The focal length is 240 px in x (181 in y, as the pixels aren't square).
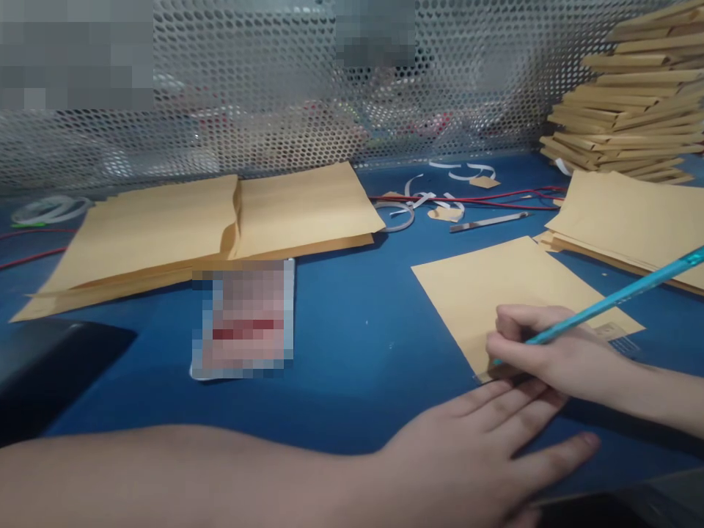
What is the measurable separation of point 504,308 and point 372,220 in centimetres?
24.1

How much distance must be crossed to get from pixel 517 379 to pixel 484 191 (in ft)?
1.199

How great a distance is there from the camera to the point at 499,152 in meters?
0.438

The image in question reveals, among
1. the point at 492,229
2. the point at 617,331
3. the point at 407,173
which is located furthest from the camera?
the point at 407,173

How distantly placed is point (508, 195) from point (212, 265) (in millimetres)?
442

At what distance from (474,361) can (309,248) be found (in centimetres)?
25.1

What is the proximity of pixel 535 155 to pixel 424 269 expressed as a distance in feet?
1.482

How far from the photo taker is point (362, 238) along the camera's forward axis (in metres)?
0.326

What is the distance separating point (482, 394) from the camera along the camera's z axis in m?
0.170

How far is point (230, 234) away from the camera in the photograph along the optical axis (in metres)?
0.384

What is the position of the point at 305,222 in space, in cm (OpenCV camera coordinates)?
(-6.4, -8.3, 37.5)

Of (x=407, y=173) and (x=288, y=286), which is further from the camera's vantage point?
(x=407, y=173)

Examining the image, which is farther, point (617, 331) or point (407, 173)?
point (407, 173)

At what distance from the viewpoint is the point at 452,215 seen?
340 mm

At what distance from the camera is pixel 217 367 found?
0.890ft

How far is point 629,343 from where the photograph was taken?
17.0cm

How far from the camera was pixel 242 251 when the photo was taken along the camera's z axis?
0.355 m

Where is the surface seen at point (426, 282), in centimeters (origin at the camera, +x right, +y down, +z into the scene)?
(8.7, 2.9, 26.4)

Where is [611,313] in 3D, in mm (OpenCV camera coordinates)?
(266, 69, 192)

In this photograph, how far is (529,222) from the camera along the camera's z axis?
0.292 m

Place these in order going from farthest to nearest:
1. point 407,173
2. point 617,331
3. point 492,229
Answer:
point 407,173 → point 492,229 → point 617,331

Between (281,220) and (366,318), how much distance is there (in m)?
0.246
